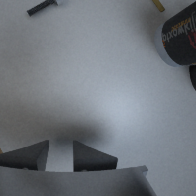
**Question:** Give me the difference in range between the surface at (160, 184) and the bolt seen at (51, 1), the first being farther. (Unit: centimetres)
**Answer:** 4.9

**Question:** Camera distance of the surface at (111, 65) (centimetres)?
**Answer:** 12.8

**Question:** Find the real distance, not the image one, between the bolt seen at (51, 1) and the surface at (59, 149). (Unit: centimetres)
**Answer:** 14.4

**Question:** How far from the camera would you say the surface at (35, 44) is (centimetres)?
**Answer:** 11.7

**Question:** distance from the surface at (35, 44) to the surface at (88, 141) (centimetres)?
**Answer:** 10.5

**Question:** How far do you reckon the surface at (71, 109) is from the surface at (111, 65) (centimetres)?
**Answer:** 5.5

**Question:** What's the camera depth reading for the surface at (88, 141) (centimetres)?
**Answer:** 13.4

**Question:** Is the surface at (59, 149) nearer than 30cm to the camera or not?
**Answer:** yes

